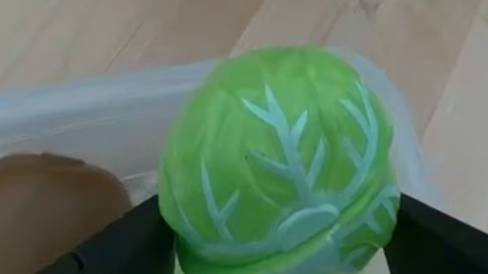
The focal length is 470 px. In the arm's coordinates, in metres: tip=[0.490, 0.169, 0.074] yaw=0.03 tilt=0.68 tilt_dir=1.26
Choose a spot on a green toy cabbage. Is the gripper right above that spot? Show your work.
Green toy cabbage: pixel (280, 167)
Where the gripper would land: (284, 217)
Error right in the image ≈ -0.011 m
Error up in the image ≈ 0.005 m
Image right, in the arm's axes = (cos(yaw), sin(yaw)) = (cos(0.03), sin(0.03)) = (1.000, 0.030)
Image up, in the arm's axes = (-sin(yaw), cos(yaw)) = (-0.030, 1.000)
Move = error right × image right + error up × image up = -0.011 × (1.000, 0.030) + 0.005 × (-0.030, 1.000) = (-0.011, 0.005) m
Target = tip + move = (0.490, 0.169) + (-0.011, 0.005) = (0.479, 0.174) m
Length of the move = √((-0.011)² + 0.005²) = 0.012 m
Lined up (within 0.02 m)? 0.012 < 0.02, so yes
